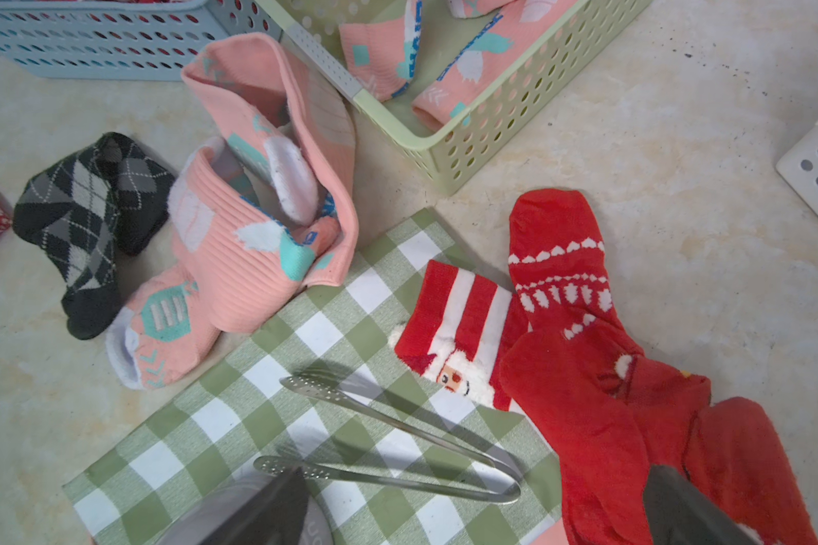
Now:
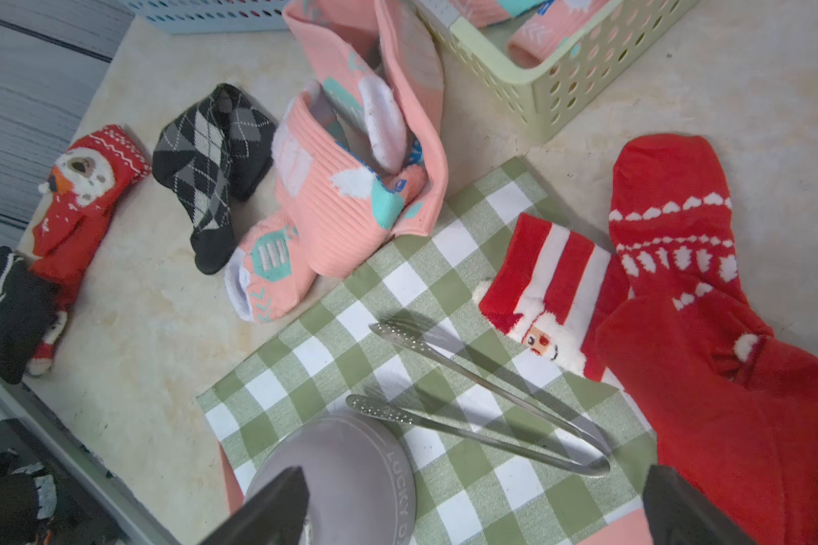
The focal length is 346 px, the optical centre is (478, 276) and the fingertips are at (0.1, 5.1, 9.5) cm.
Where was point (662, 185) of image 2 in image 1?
[550, 232]
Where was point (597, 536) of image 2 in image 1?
out of view
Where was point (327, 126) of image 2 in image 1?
[232, 180]
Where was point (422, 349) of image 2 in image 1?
[338, 399]
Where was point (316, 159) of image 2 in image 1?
[219, 214]
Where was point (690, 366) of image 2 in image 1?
[581, 388]
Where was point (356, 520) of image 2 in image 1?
out of view
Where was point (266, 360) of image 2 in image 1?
[157, 431]
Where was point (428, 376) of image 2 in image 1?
[346, 425]
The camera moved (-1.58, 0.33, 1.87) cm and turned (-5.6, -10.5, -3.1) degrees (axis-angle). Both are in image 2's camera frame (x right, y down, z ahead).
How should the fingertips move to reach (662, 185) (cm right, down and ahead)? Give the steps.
Match in image 1: (550, 232)
Lens distortion: small
Without the rotation = (550, 232) rotated by (5.6, 10.5, 3.1) degrees = (625, 199)
Parallax in x = 625 - 662 = -37 px
Pixels from centre = 625 - 478 = 147 px
Depth = (focal length * move right - pixels from centre * move ahead) / parallax = (346 * (-1.58) - 147 * 1.87) / (-37) = (-546.68 - 274.89) / (-37) = -821.57 / (-37) = 22.2 cm
Right of the camera: about 11.8 cm
Down from the camera: about -5.4 cm
From the fingertips = (right, down, depth) - fingertips = (11.8, -5.4, 22.2) - (0.1, 5.1, 9.5) = (11.7, -10.5, 12.7) cm
If I closed now, would that point be between the fingertips? no
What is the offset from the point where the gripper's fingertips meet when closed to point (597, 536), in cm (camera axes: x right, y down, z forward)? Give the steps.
Match in image 1: out of view, so can't triangulate
Depth by eye: about 20.4 cm
Right of the camera: about 7.0 cm
Down from the camera: about 14.3 cm
From the fingertips = (right, down, depth) - fingertips = (7.0, 14.3, 20.4) - (0.1, 5.1, 9.5) = (6.9, 9.2, 10.9) cm
If I closed now, would that point be between the fingertips? no
